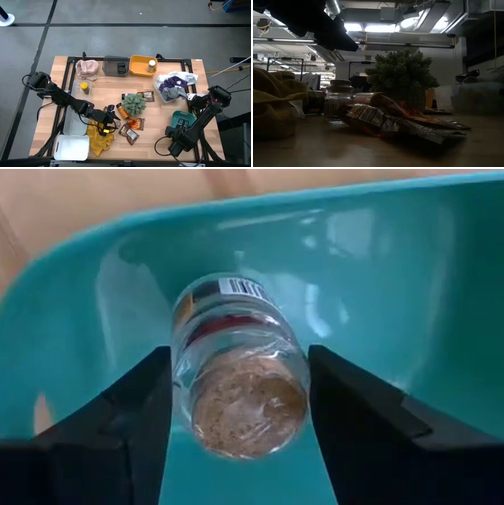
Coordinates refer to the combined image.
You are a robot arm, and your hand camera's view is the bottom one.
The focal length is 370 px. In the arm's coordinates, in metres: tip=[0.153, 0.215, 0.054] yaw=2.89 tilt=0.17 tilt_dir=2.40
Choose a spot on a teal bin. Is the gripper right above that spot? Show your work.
Teal bin: at (73, 312)
Spot straight below the gripper: (242, 365)
Error right in the picture ≈ -0.060 m
Error up in the picture ≈ -0.009 m, after correcting for the viewing angle (in raw pixels, the point is above the landing spot)
Picture right, in the arm's axes = (cos(yaw), sin(yaw)) = (cos(2.89), sin(2.89)) = (-0.969, 0.249)
Picture up, in the arm's axes = (-sin(yaw), cos(yaw)) = (-0.249, -0.969)
Move = error right · picture right + error up · picture up = -0.060 · (-0.969, 0.249) + (-0.009) · (-0.249, -0.969) = (0.060, -0.006) m
Goal = tip + move = (0.153, 0.215) + (0.060, -0.006) = (0.213, 0.209) m
Distance to move = √(0.060² + (-0.006)²) = 0.060 m
Lined up (within 0.02 m)? 0.060 ≥ 0.02, so no
